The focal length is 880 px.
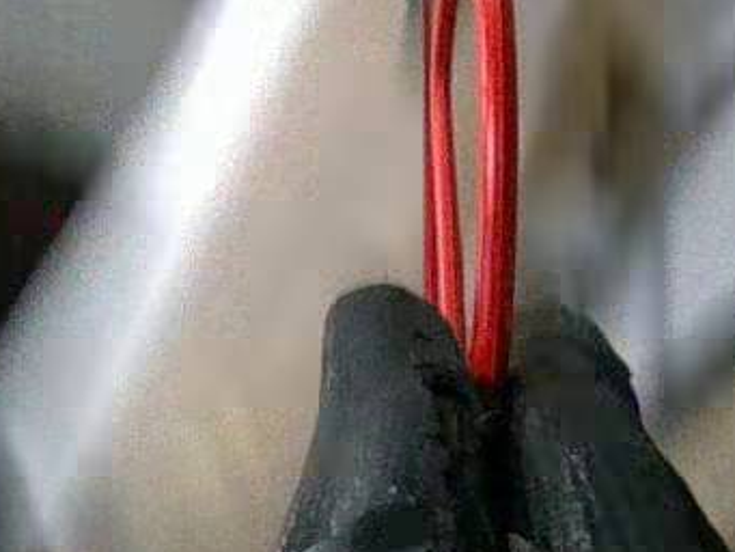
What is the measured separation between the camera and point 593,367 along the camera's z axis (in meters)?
0.08

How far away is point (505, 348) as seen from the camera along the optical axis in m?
0.08

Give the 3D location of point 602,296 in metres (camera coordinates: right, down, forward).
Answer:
(0.075, 0.006, 0.277)

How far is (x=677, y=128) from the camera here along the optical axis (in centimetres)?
26.9

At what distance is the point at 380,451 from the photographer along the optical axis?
0.06m

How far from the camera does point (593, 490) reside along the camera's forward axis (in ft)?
0.21

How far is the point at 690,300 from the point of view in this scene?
231 millimetres

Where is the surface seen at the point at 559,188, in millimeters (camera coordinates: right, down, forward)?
(67, -31, 301)

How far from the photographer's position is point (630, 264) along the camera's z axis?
0.27 m

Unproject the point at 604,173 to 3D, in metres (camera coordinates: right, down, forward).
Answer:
(0.082, -0.036, 0.298)

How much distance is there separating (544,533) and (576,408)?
0.50 inches

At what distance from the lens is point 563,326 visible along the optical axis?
3.36 inches

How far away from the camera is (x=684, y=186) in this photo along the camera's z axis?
254mm
